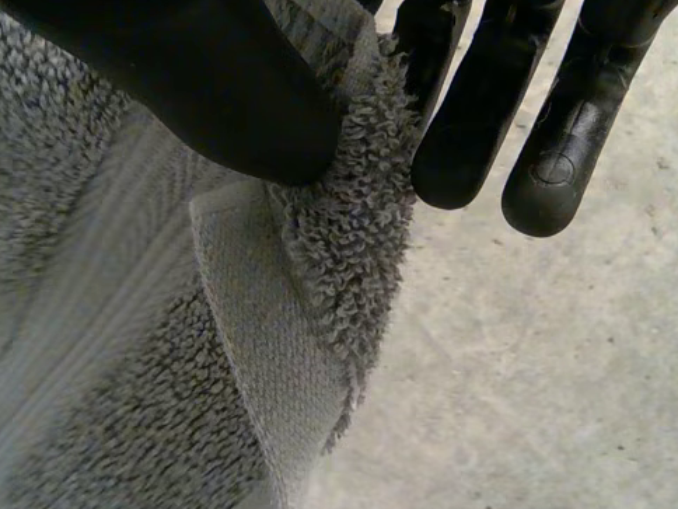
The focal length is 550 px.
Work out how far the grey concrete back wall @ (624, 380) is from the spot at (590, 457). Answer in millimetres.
105
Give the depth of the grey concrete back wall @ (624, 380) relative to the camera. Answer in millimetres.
663
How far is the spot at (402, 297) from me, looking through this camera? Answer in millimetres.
709
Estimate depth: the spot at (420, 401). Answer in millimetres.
715
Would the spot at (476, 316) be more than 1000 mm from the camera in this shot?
no
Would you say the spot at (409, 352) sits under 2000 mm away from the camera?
yes
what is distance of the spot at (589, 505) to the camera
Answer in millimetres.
684
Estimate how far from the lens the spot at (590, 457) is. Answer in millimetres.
679
